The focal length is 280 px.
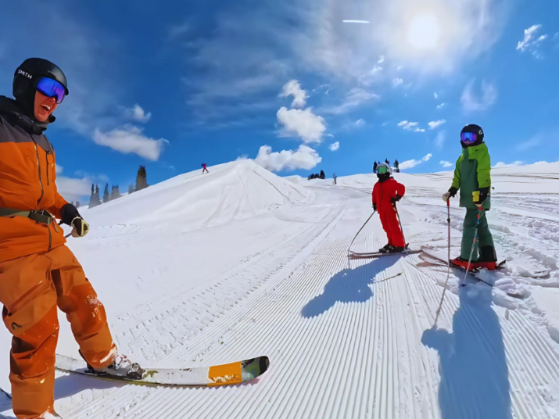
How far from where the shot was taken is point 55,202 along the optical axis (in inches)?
84.0

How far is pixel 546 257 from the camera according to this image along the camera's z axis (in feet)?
13.4

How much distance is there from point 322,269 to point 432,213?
6.93 m

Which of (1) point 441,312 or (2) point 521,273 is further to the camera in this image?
(2) point 521,273

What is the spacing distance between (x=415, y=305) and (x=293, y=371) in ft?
5.52

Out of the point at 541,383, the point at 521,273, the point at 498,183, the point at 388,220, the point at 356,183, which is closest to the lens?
the point at 541,383

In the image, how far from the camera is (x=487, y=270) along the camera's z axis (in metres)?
3.83

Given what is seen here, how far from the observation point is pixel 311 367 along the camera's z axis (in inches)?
88.8

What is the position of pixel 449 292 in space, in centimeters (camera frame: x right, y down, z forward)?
(199, 98, 338)

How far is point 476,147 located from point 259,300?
371 centimetres

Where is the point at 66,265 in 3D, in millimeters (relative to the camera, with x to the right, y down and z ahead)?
(-1496, 394, 1909)

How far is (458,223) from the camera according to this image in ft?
25.5

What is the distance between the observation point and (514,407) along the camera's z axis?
1.78m

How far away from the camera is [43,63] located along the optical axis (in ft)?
6.15

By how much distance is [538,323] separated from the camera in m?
2.60

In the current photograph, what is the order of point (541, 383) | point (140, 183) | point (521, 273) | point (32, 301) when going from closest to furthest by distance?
point (32, 301) < point (541, 383) < point (521, 273) < point (140, 183)

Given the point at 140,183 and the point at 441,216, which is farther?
the point at 140,183

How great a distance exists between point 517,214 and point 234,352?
29.0 feet

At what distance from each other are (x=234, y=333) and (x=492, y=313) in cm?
257

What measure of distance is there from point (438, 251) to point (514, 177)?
24.4 m

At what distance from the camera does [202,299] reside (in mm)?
3669

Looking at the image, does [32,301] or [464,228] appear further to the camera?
[464,228]

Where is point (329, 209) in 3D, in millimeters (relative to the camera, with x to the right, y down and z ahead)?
(2248, 26, 12793)
